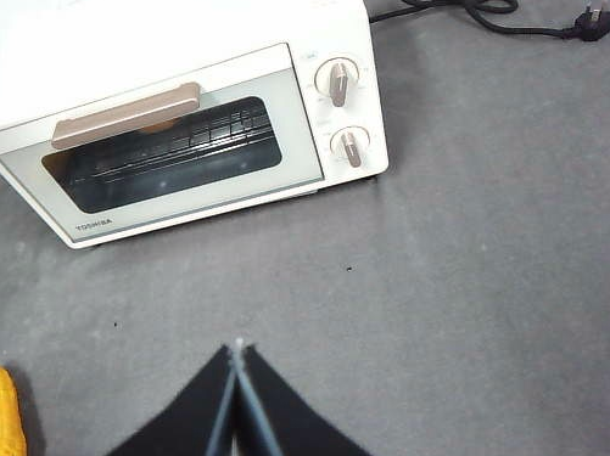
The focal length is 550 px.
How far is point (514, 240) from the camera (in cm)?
49.6
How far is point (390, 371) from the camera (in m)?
0.459
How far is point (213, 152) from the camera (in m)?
0.531
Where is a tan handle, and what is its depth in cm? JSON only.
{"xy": [154, 110], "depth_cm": 45.0}
